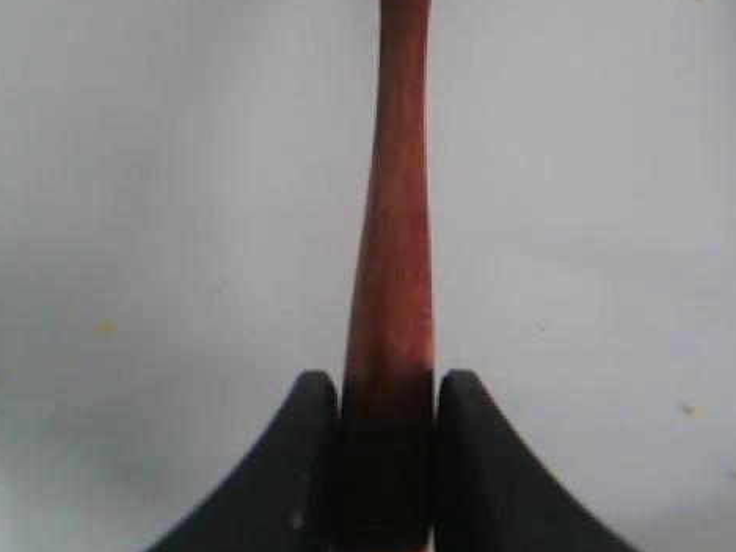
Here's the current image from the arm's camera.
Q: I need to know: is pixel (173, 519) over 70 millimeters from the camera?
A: Yep
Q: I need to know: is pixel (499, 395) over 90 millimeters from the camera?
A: Yep
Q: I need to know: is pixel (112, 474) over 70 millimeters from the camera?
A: Yep
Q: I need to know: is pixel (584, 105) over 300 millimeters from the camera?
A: Nope
